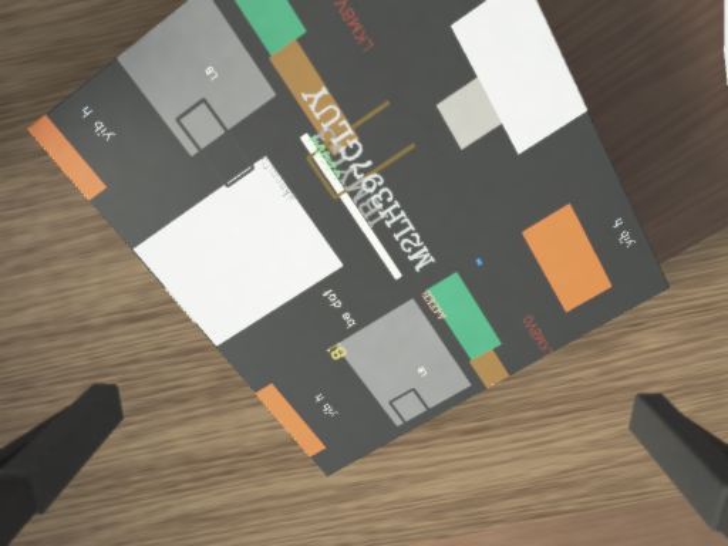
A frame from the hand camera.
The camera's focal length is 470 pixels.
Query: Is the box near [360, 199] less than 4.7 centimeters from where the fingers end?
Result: No.
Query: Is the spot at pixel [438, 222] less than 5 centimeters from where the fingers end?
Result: No.
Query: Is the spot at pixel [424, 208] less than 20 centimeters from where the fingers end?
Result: Yes.
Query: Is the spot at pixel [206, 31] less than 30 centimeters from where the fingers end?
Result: Yes.
